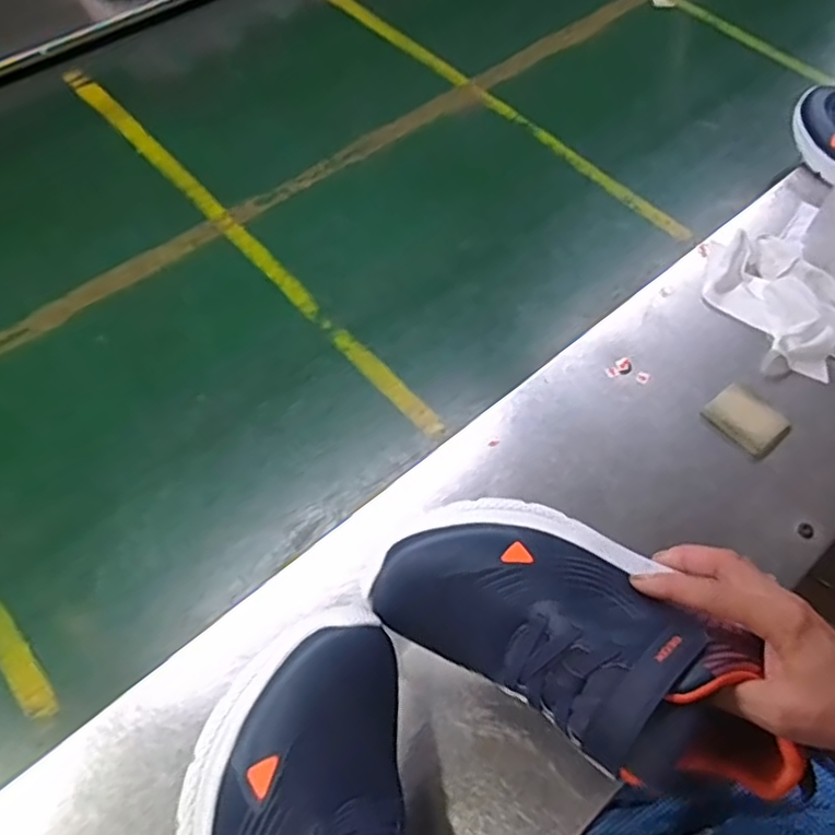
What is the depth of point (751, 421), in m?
0.57
